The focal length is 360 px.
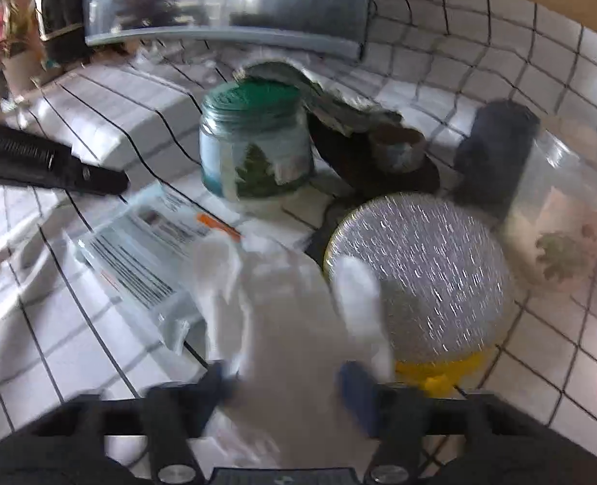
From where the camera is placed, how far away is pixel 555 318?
7.37 inches

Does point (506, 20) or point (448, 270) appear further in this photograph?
point (506, 20)

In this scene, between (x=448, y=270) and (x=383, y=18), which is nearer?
(x=448, y=270)

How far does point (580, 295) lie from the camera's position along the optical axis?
0.199m

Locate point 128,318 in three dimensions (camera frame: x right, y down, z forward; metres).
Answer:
(-0.100, 0.043, 0.194)

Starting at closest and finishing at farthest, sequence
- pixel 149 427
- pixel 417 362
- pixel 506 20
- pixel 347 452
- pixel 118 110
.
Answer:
pixel 149 427, pixel 347 452, pixel 417 362, pixel 506 20, pixel 118 110

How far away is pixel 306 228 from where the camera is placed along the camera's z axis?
0.819 feet

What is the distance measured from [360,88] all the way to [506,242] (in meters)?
0.232

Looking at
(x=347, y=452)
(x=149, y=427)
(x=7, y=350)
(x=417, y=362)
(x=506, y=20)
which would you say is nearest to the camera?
(x=149, y=427)

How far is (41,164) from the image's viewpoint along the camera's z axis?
0.173 meters

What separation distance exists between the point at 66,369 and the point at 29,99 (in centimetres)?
81.6

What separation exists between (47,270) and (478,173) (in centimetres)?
32.8

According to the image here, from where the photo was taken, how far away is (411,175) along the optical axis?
0.258 meters

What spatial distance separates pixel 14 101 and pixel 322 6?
2.691ft

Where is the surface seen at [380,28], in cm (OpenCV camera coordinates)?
(9.6, -24.8, 35.8)

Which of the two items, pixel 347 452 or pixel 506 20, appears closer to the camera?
pixel 347 452

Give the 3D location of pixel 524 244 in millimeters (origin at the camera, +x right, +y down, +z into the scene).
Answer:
(144, -3, 199)

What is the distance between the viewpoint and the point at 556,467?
0.045 meters

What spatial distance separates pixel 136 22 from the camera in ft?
1.610

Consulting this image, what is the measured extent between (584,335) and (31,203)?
0.485m

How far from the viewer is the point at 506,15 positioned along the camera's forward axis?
25.0 cm

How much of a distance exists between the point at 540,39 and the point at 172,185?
365 millimetres

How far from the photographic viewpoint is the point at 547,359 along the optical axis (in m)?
0.167
